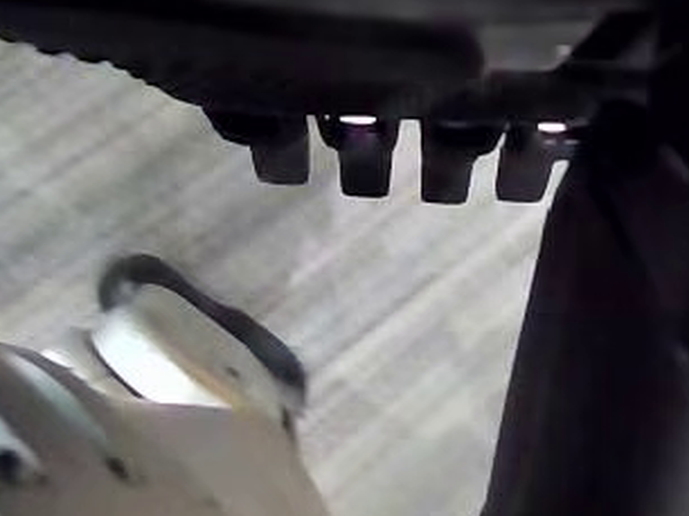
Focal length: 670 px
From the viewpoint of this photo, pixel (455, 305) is 26 inches away.
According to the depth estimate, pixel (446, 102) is 3 inches from the camera.
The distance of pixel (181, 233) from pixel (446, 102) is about 21 inches.
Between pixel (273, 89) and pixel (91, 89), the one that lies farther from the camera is pixel (91, 89).
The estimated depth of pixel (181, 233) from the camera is 24 inches.
